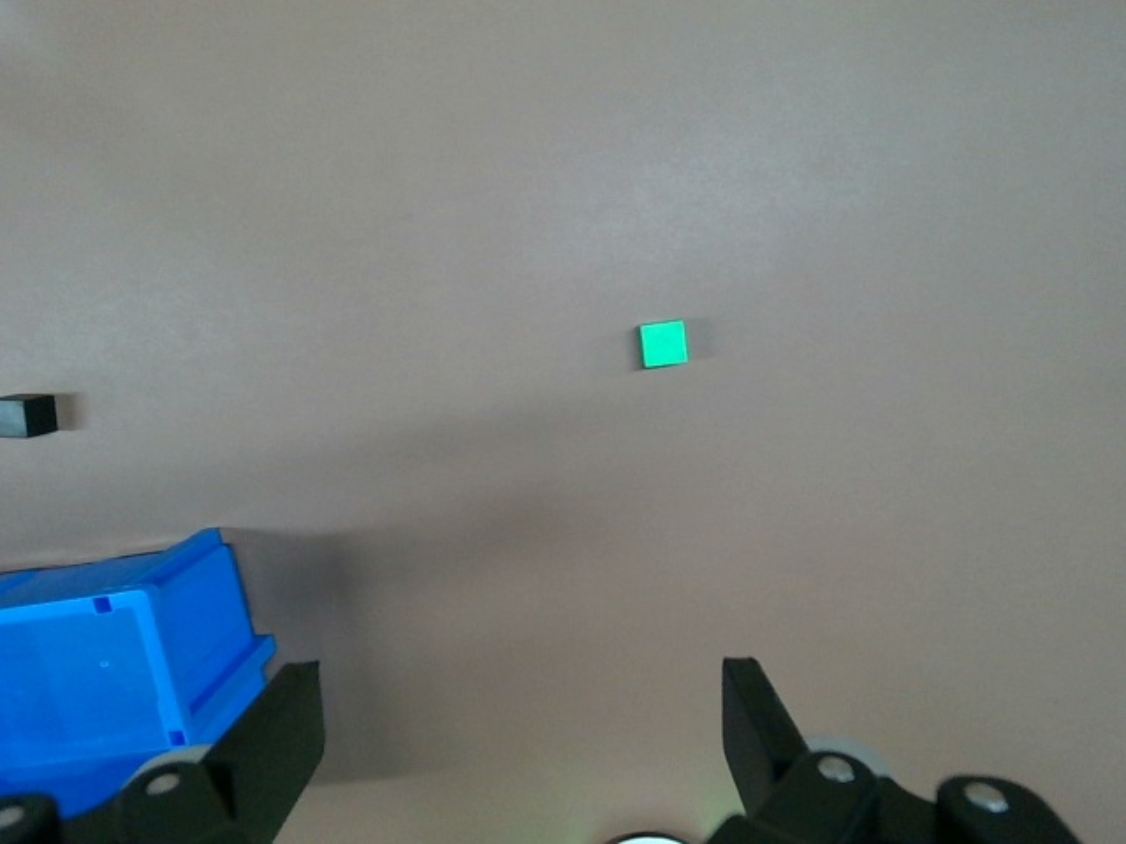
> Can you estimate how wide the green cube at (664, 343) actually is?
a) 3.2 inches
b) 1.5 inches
b
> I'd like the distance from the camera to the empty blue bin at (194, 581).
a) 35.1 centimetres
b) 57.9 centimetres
b
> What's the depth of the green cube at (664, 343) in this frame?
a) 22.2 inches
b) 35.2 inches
a
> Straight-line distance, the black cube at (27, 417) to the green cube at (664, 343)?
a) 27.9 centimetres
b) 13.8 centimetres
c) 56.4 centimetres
c
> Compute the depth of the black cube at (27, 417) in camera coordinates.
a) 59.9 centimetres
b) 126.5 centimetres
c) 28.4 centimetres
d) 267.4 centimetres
a
